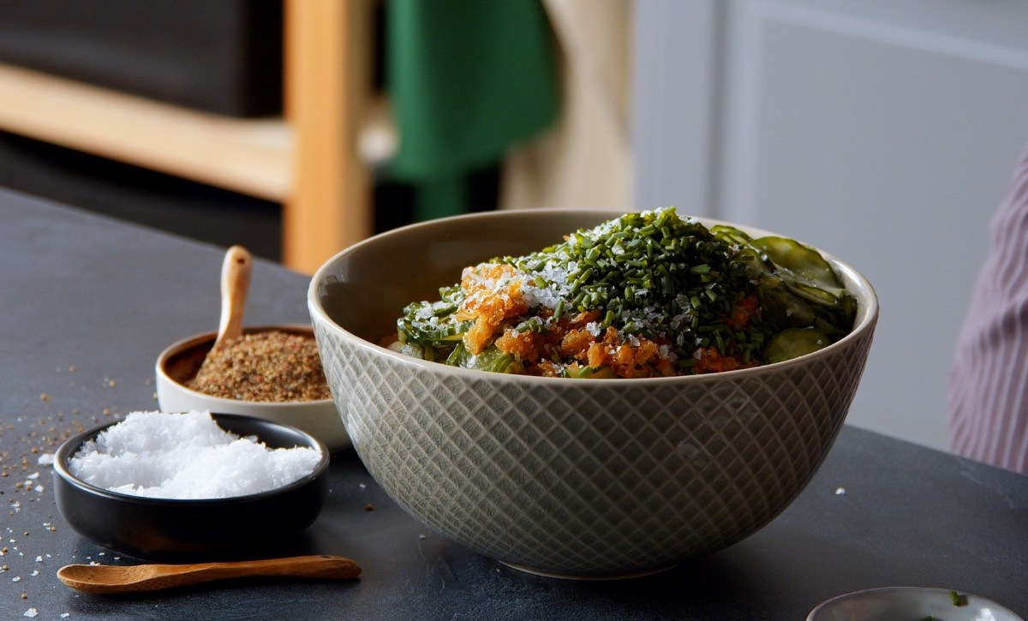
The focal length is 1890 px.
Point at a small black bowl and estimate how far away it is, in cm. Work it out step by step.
Location: (194, 515)
Edge pixels: (62, 515), (327, 492)
Size in the image = √((327 − 62)² + (515 − 492)²) = 266 px
True size ≈ 9.3 cm
Depth = focal length × true size / size in the image = 1890 × 9.3 / 266 = 66.1 cm
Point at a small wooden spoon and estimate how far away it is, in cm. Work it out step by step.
Location: (200, 573)
Edge pixels: (57, 576), (358, 566)
Size in the image = √((358 − 57)² + (576 − 566)²) = 301 px
True size ≈ 10.5 cm
Depth = focal length × true size / size in the image = 1890 × 10.5 / 301 = 65.9 cm
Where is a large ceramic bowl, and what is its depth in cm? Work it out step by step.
Location: (562, 427)
Edge pixels: (324, 358), (809, 477)
Size in the image = √((809 − 324)² + (477 − 358)²) = 499 px
True size ≈ 16.9 cm
Depth = focal length × true size / size in the image = 1890 × 16.9 / 499 = 64.0 cm
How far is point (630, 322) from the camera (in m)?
0.650
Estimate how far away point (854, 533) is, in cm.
71.0
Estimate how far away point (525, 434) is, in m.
0.620
